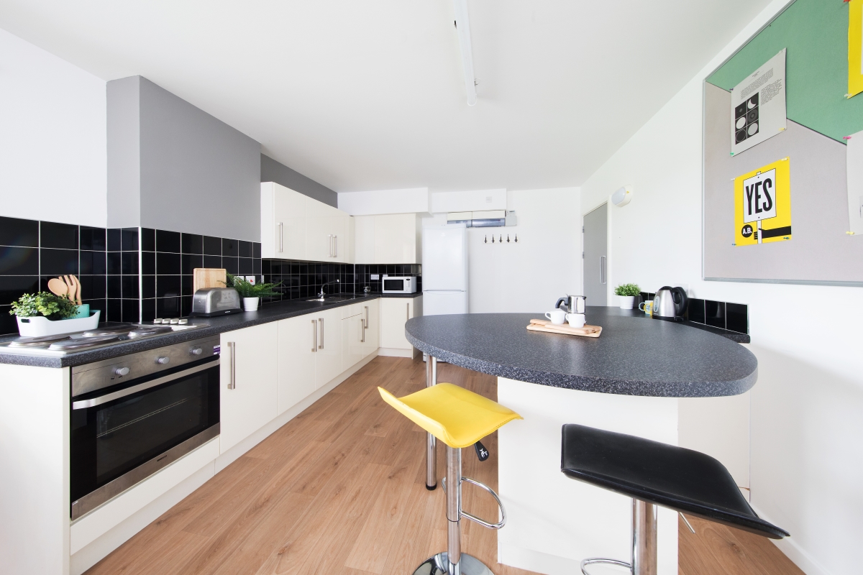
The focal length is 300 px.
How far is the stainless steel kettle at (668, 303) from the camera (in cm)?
185.1
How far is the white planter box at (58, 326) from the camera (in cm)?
135.8
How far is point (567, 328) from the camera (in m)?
1.255
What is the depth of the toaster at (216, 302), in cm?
205.0
